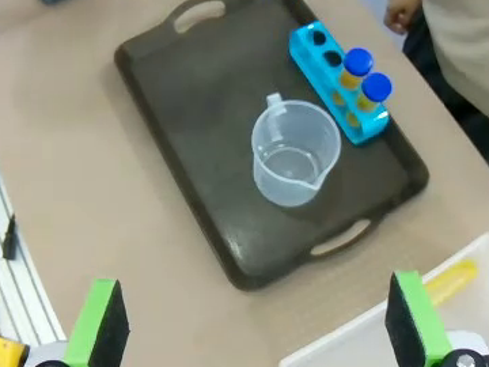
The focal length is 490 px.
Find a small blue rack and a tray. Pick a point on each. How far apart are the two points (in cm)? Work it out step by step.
Small blue rack: at (319, 56), depth ≈ 63.3 cm
Tray: at (201, 79), depth ≈ 68.5 cm
Offset across the image ≈ 16.0 cm
Depth offset = 68.5 - 63.3 = 5.2 cm
Distance = √(offset across the image² + depth offset²) = √(16.0² + 5.2²) = 16.8 cm
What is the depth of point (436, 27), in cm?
73.9
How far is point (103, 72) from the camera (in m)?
0.696
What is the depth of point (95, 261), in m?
0.590
